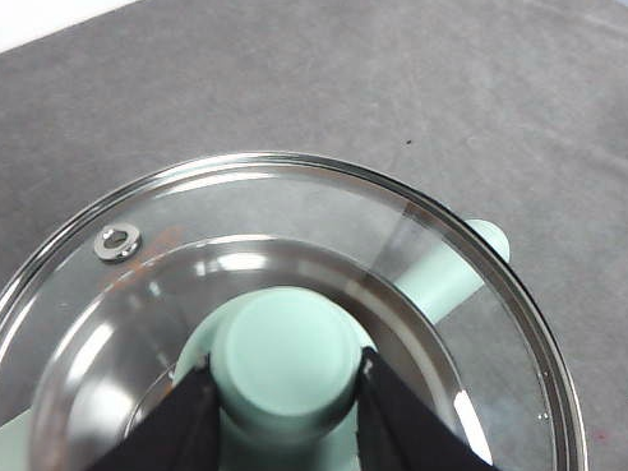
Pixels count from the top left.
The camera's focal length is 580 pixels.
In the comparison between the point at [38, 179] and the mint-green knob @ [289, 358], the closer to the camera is the mint-green knob @ [289, 358].
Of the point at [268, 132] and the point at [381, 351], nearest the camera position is the point at [381, 351].
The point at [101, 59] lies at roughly 19.4 inches from the camera.
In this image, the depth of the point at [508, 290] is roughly 6.7 inches.
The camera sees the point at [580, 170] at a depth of 19.8 inches.
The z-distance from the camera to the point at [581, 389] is 15.3 inches.
